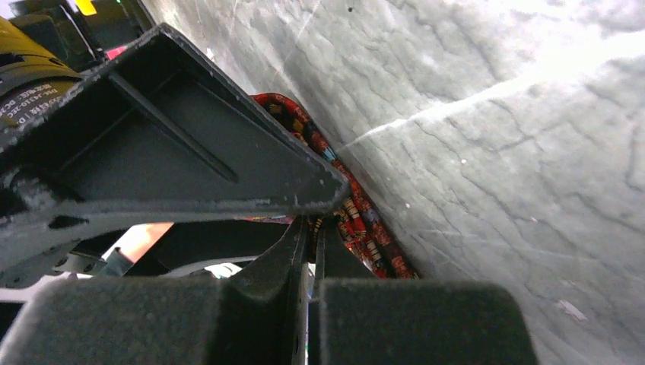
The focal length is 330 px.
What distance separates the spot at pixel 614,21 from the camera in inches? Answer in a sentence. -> The distance from the camera to the spot at pixel 614,21 comes out to 1.6 inches.
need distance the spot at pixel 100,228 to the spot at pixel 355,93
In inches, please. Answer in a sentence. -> Between the spot at pixel 100,228 and the spot at pixel 355,93, the distance is 3.4 inches.
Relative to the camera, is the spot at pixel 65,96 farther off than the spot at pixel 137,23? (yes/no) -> no
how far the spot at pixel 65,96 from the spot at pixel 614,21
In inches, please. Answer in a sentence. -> The distance of the spot at pixel 65,96 from the spot at pixel 614,21 is about 4.8 inches.
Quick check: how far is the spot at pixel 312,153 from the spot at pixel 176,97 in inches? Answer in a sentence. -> A straight line from the spot at pixel 312,153 to the spot at pixel 176,97 would be 2.0 inches long.
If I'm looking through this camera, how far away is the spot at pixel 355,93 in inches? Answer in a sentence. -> In this image, the depth of the spot at pixel 355,93 is roughly 3.9 inches.
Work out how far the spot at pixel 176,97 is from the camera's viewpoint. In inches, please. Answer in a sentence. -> The distance from the camera to the spot at pixel 176,97 comes out to 4.5 inches.
